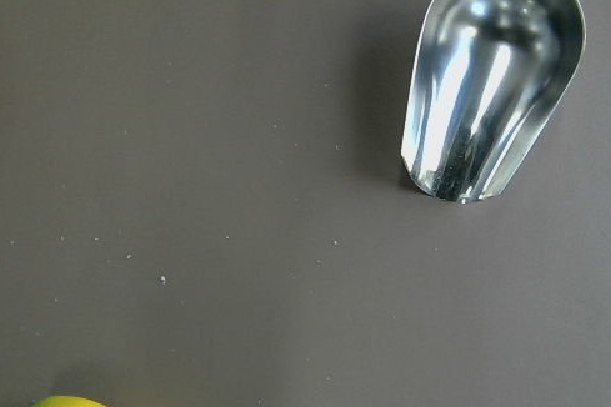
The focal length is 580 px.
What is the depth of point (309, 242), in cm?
37.6
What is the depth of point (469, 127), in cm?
37.1
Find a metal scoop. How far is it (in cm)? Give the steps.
Pixel: (502, 35)
Opposite edges: (418, 47), (565, 87)
Size in pixels = √((565 - 418)² + (87 - 47)²) = 152 px
Real size ≈ 9.3 cm
Distance from the camera = focal length · real size / size in pixels = 580 · 9.3 / 152 = 35.5 cm
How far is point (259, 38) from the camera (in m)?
0.388
